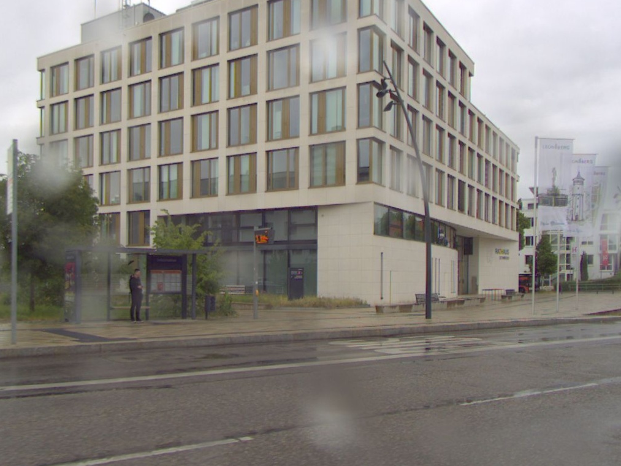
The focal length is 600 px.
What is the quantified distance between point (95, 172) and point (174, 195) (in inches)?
351

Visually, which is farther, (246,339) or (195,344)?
(246,339)

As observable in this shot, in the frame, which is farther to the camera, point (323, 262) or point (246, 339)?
point (323, 262)

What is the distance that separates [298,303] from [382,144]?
13535 millimetres

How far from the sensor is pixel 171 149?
44844 mm

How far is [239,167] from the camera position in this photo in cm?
4260

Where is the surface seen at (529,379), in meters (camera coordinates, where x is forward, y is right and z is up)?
(8.88, 3.00, -1.97)

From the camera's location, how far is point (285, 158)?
40.6m

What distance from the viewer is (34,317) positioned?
59.5 ft

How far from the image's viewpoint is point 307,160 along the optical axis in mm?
39957

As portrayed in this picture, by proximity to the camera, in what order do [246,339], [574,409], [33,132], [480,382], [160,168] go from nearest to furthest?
[574,409]
[480,382]
[246,339]
[160,168]
[33,132]

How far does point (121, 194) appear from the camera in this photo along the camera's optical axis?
47.1 m

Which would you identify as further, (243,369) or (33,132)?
(33,132)

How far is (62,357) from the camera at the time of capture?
10377mm

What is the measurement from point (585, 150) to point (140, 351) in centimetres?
2824

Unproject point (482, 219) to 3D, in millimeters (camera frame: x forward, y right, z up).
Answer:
(63858, 16822, 1238)

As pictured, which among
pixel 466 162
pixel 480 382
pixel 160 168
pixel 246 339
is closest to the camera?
pixel 480 382

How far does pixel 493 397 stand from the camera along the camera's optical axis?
746cm

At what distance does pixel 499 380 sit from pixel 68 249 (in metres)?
14.4

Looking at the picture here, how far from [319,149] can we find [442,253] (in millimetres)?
18398

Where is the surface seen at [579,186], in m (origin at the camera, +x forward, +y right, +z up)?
(33.17, 13.32, 2.17)

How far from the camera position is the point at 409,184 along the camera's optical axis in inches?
1778

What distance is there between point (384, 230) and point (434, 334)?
2560 centimetres
